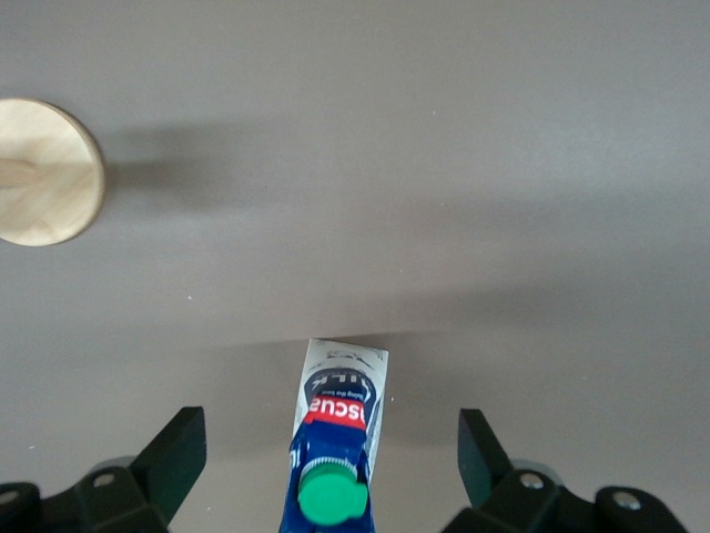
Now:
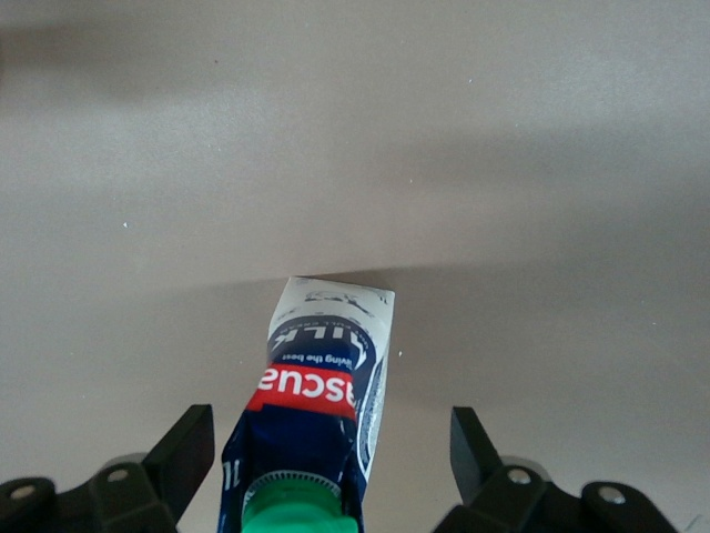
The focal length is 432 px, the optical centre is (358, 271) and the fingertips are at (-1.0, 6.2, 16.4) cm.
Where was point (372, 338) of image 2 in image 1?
[373, 383]
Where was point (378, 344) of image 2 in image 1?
[378, 388]
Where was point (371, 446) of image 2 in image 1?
[370, 465]
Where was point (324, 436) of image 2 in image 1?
[347, 439]
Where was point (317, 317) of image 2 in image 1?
[338, 368]
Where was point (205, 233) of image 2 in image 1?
[248, 304]
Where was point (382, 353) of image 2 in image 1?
[379, 395]
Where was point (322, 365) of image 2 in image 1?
[346, 397]
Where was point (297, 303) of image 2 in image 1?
[322, 359]
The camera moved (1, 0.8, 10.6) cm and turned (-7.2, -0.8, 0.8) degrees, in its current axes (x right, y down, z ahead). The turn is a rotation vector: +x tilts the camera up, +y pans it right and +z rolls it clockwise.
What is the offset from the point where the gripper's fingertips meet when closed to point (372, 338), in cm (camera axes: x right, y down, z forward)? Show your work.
In image 1: (373, 383)
Lens distortion: small
With the camera's turn undone = (373, 383) rotated by (7.2, 0.8, -0.8) degrees = (380, 326)
Disparity in y = 326 - 338 = -12 px
Pixels from centre = 326 - 271 = 55 px
Depth = (focal length * move down - pixels from centre * move ahead) / disparity = (432 * 0.8 - 55 * 10.6) / (-12) = (345.6 - 583) / (-12) = -237.4 / (-12) = 19.8 cm
Right of the camera = (x - centre x) * depth / focal length = (372 - 358) * 19.8 / 432 = 0.6 cm
Down from the camera = (y - centre y) * depth / focal length = (338 - 271) * 19.8 / 432 = 3.1 cm
From the fingertips = (right, down, depth) - fingertips = (0.6, 3.1, 19.8) - (-1.0, 6.2, 16.4) = (1.6, -3.1, 3.4) cm
If I closed now, would that point be between the fingertips? no
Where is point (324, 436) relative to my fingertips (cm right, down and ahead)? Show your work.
In image 1: (347, 439)
Lens distortion: small
With the camera's turn undone = (347, 439) rotated by (7.2, 0.8, -0.8) degrees = (355, 379)
Disparity in y = 379 - 436 = -57 px
Pixels from centre = 379 - 271 = 108 px
Depth = (focal length * move down - pixels from centre * move ahead) / disparity = (432 * 0.8 - 108 * 10.6) / (-57) = (345.6 - 1144.8) / (-57) = -799.2 / (-57) = 14.0 cm
Right of the camera = (x - centre x) * depth / focal length = (324 - 358) * 14.0 / 432 = -1.1 cm
Down from the camera = (y - centre y) * depth / focal length = (436 - 271) * 14.0 / 432 = 5.3 cm
From the fingertips = (right, down, depth) - fingertips = (-1.1, 5.3, 14.0) - (-1.0, 6.2, 16.4) = (-0.1, -0.9, -2.4) cm
If I closed now, would that point be between the fingertips? maybe
